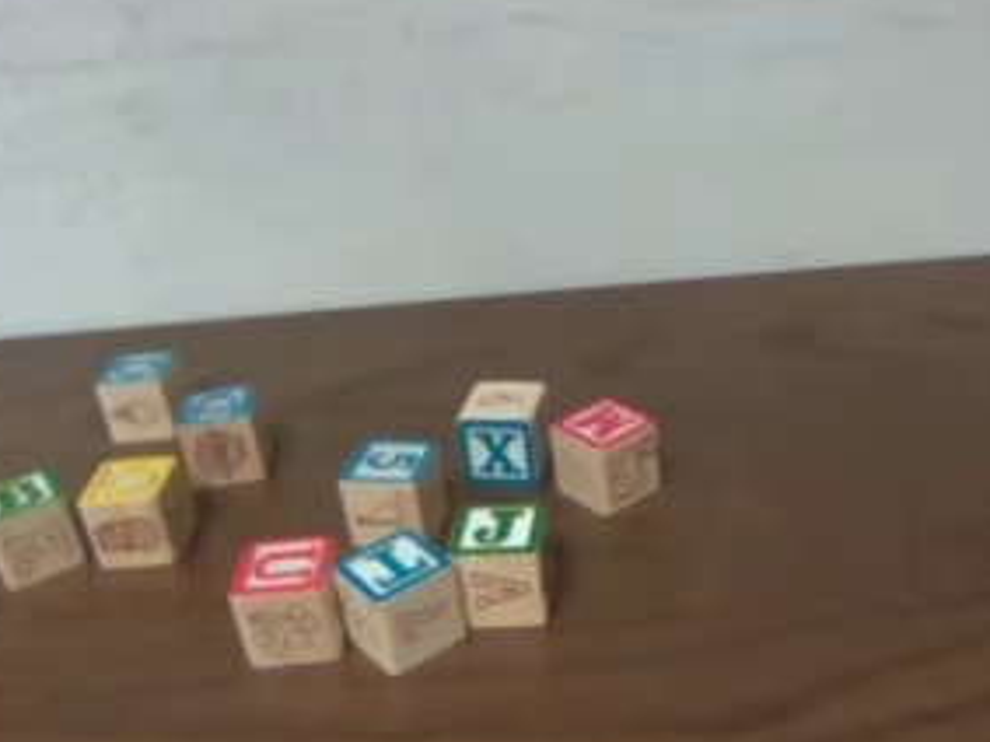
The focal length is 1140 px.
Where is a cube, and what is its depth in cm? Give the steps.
Position in the image: (397, 575)
Endpoints: (375, 542), (425, 658)
Apparent size = sqrt((425 - 375)^2 + (658 - 542)^2) = 126 px
Actual size: about 4.0 cm
Depth = focal length * actual size / apparent size = 1140 * 4.0 / 126 = 36.2 cm
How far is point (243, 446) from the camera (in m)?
0.465
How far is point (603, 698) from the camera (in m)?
0.349
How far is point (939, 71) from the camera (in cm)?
57.4
